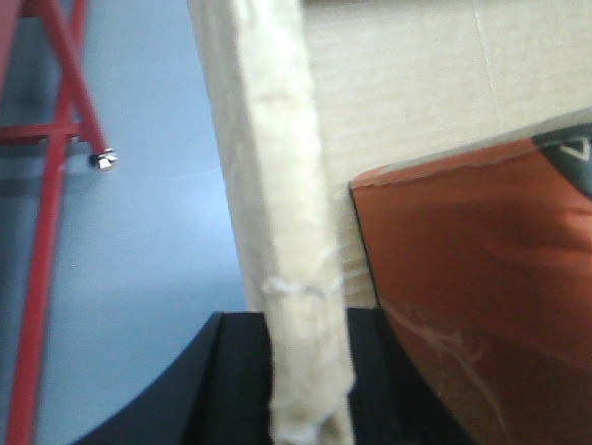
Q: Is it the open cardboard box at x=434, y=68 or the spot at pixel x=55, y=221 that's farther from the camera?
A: the spot at pixel x=55, y=221
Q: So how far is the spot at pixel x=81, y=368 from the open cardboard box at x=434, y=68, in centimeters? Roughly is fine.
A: approx. 98cm
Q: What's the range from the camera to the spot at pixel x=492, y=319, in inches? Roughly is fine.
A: approx. 7in
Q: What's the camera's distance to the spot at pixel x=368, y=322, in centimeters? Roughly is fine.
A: approx. 10cm
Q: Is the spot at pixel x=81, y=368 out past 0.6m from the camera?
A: yes
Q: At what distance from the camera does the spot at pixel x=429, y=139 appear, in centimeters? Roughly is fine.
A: approx. 26cm
